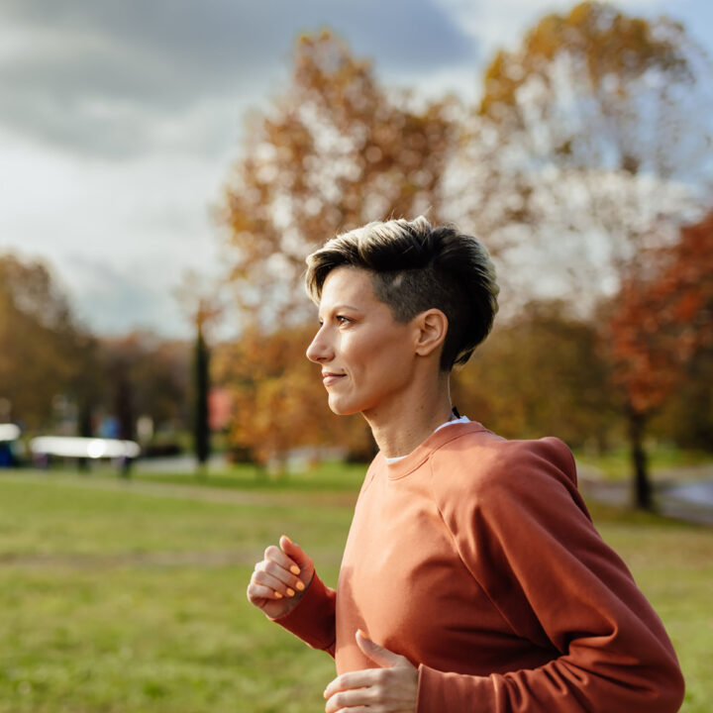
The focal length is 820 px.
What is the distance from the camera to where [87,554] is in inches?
543

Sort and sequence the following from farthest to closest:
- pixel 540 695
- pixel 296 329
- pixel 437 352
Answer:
1. pixel 296 329
2. pixel 437 352
3. pixel 540 695

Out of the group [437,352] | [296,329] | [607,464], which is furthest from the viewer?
[607,464]

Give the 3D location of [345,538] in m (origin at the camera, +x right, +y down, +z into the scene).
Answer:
(-0.22, 3.47, 15.59)

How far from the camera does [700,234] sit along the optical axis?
19.1 m

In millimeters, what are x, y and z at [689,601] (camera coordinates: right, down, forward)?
(4066, 2990, 9977)

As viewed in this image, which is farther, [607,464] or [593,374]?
[607,464]

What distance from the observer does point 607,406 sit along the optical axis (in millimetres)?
22672

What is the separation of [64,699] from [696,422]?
26.1m

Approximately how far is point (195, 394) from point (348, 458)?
1012cm

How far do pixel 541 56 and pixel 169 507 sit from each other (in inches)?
613

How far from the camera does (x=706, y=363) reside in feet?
68.1

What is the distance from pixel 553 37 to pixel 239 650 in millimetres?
18666

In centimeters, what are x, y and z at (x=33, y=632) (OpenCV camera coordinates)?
(-320, 273, 810)

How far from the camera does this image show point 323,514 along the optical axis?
68.1ft

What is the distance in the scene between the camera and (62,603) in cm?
950

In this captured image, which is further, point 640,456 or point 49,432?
point 49,432

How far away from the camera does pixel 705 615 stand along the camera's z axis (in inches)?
350

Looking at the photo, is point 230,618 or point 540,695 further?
point 230,618

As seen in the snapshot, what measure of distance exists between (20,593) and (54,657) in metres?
3.21

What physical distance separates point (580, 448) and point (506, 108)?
105 feet

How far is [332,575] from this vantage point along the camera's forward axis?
1177 centimetres

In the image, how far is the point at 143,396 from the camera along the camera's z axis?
62.1 metres
